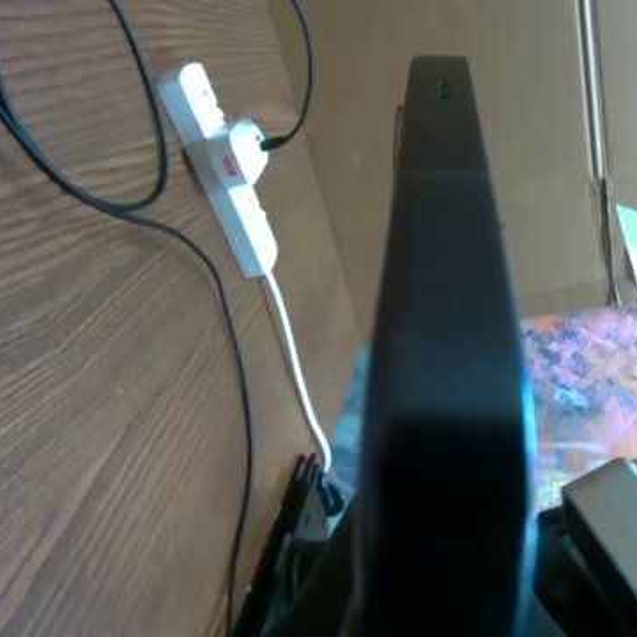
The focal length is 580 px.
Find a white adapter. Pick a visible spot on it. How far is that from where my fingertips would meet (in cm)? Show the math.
Where the fingertips would meet: at (388, 523), depth ≈ 9.5 cm
White adapter: at (222, 147), depth ≈ 50.6 cm
Ahead = object depth − fingertip depth = 50.6 − 9.5 = 41.1 cm
Right of the fingertips ≈ -15.1 cm
Down from the fingertips ≈ -18.5 cm
Total distance = √(ahead² + right² + down²) = √(41.1² + (-15.1)² + (-18.5)²) = 47.5 cm
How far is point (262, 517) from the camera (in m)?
0.547
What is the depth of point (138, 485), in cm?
38.0
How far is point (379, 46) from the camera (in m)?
0.848
